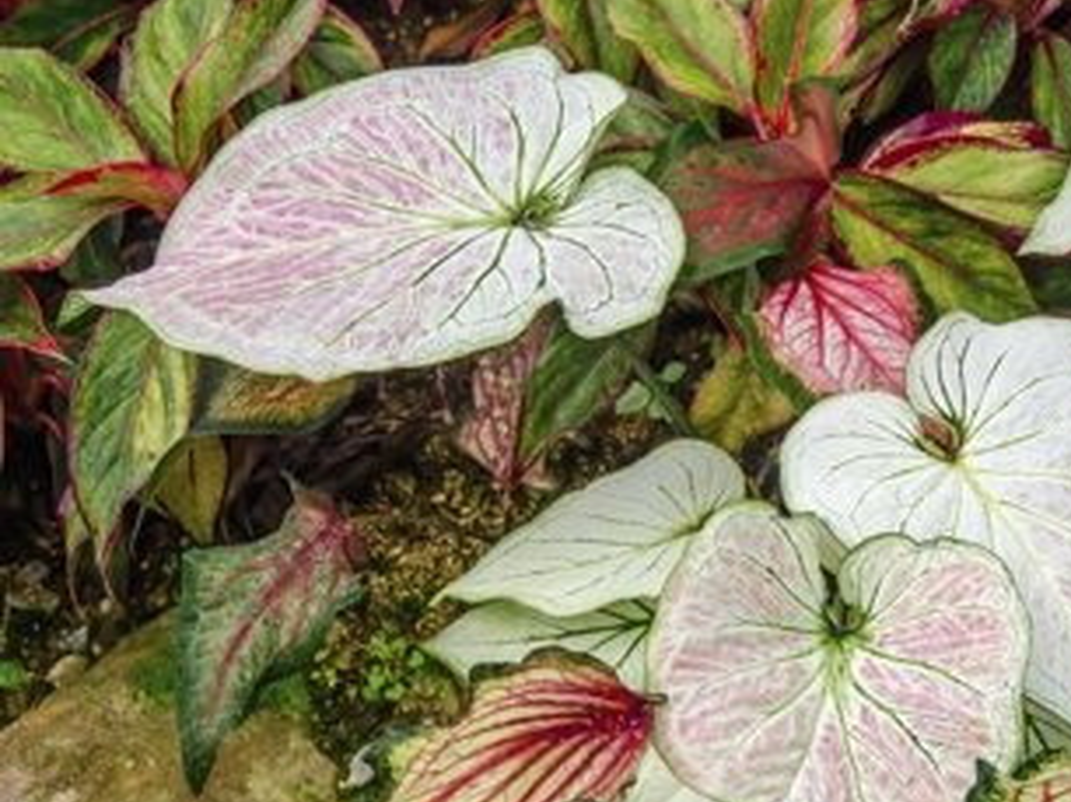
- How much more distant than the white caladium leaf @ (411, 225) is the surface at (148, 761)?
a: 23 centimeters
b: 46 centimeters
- a
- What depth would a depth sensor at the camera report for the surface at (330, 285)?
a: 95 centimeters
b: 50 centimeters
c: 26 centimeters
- a
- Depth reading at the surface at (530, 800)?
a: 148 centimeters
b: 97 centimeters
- b
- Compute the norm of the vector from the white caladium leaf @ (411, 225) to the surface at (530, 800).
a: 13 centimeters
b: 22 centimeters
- b
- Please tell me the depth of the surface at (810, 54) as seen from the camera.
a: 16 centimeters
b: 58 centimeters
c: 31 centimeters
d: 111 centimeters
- d
